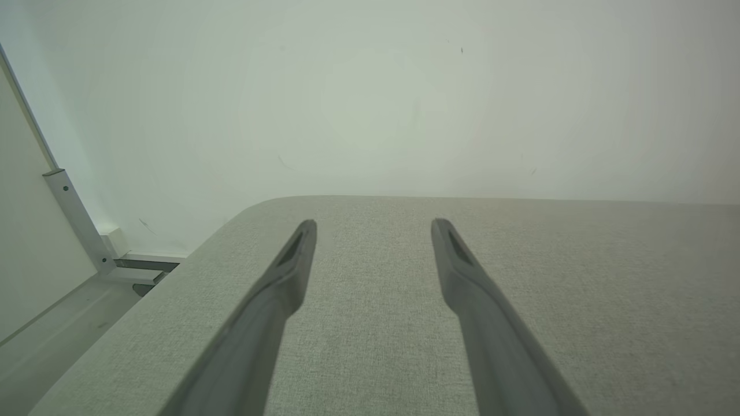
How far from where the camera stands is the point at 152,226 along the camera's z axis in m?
0.83

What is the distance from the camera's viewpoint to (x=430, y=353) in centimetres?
23.3

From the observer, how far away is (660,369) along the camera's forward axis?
205mm

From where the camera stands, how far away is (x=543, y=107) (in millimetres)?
569

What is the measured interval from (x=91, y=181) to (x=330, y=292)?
3.072 ft

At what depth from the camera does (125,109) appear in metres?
0.69

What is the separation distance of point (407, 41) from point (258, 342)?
0.62 metres

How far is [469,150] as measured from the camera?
62.5 cm

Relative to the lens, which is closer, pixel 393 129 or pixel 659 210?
pixel 659 210

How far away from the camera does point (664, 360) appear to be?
0.21 m

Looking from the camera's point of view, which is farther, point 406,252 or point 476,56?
point 476,56

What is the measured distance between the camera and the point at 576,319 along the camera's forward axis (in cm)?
24.7

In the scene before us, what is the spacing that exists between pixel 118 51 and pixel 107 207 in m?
0.46

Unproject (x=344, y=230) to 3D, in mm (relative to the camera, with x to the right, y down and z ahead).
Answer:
(-34, 14, 402)

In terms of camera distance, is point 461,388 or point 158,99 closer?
point 461,388

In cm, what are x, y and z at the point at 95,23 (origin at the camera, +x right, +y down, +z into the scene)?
(-62.4, -45.1, 60.3)

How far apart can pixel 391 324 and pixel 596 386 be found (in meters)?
0.16

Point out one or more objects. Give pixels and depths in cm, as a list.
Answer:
- pale metal rail [77,222]: 75.3 cm
